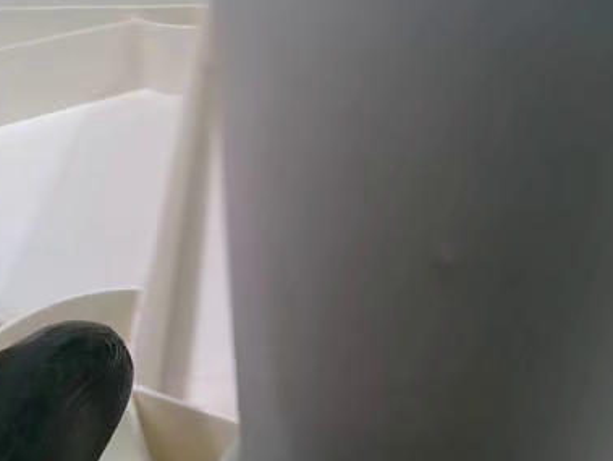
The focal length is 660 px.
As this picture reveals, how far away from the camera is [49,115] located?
297 mm

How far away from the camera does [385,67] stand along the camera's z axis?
43 mm

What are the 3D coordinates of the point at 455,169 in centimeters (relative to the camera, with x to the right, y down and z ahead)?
(1.0, -0.4, 4.4)

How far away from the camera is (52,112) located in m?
0.300

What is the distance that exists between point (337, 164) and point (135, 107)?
27.7cm

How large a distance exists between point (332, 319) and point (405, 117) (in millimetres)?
17

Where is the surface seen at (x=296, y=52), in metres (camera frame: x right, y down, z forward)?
(-0.001, -0.011, 0.043)

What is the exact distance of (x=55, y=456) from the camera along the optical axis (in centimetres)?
6.7

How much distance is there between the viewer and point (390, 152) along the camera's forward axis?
0.045 metres

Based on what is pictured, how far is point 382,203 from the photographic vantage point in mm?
47

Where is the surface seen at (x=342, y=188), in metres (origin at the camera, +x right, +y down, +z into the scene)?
(0.002, -0.003, 0.047)

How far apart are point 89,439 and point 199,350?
0.099 metres

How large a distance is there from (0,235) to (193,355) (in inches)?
4.05

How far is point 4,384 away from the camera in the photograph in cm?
6.9

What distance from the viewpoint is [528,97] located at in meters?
0.042

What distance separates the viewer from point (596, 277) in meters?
0.048
